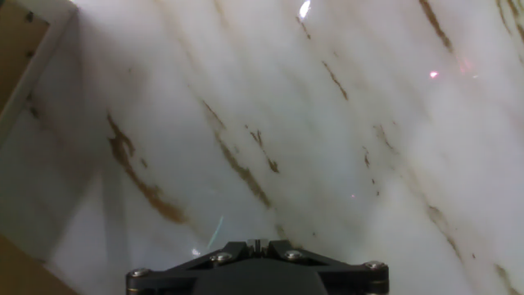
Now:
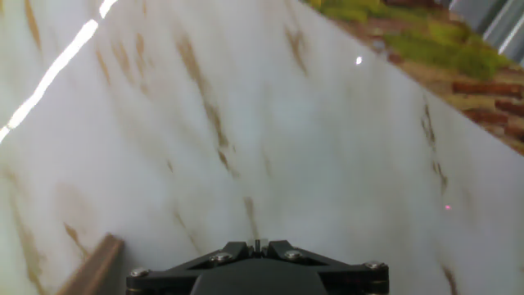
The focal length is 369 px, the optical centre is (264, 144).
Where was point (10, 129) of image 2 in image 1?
out of view
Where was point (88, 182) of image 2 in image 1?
out of view
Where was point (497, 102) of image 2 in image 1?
out of view
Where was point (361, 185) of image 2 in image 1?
out of view
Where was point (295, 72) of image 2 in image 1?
out of view
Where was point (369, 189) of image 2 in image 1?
out of view
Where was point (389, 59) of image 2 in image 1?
out of view
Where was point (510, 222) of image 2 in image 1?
out of view
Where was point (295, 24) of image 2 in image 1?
out of view
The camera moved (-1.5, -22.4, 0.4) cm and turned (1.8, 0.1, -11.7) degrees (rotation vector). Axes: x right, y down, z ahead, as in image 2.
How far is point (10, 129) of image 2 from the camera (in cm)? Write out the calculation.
Same point in image 1: out of view, so can't triangulate
Estimated depth ≈ 33.1 cm
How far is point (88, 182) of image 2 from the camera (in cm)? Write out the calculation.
Same point in image 1: out of view, so can't triangulate
Estimated depth ≈ 32.6 cm
